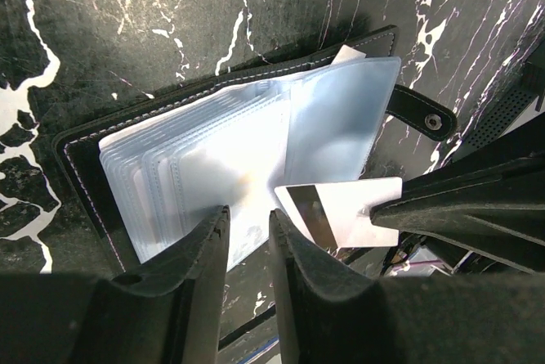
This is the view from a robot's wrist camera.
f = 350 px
<question>how far left-right is the white credit card @ 326,208 relative to the hand
(Unit: centimetres) Tell me briefly.</question>
<answer>Maybe 3.8 cm right.</answer>
<question>what's the forward distance to the white credit card @ 326,208 from the fingertips along the gripper's axis
(Unit: centimetres) Tell me briefly.</question>
<answer>It's 1.3 cm.</answer>
